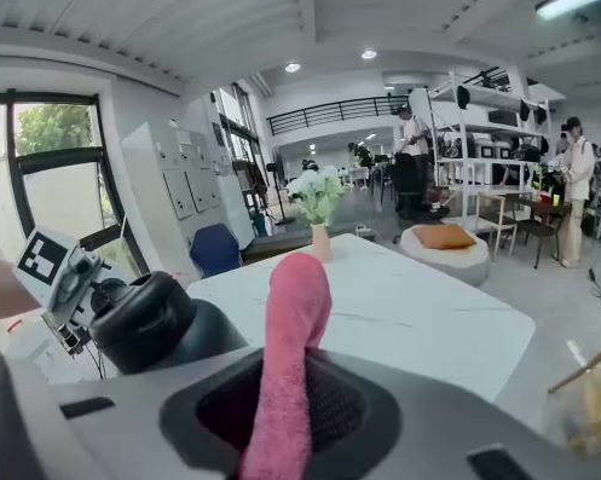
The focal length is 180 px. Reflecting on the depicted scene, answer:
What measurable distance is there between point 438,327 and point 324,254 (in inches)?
14.28

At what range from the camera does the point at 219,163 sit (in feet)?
7.360

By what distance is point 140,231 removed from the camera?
1437mm

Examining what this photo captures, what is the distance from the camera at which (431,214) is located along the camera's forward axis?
6.300ft

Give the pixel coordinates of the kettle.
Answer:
(151, 324)

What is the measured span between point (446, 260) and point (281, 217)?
2960 mm

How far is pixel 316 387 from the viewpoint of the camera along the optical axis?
0.228 ft

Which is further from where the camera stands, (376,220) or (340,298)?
(376,220)

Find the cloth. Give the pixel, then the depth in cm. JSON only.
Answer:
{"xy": [295, 347], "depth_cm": 8.1}

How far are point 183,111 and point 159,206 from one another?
182.5cm

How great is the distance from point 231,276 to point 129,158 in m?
1.661

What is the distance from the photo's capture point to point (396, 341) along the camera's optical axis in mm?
271

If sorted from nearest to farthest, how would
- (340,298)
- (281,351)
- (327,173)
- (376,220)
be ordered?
1. (281,351)
2. (340,298)
3. (327,173)
4. (376,220)

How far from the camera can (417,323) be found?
0.966 feet

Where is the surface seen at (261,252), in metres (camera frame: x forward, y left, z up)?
(2.402, 0.519, -0.160)

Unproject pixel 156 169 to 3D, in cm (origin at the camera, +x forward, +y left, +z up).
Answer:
(121.7, 118.3, 61.4)

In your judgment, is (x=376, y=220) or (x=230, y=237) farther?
(x=376, y=220)

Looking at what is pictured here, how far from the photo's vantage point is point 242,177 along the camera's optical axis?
3444 millimetres

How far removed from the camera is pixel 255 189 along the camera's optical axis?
141.01 inches
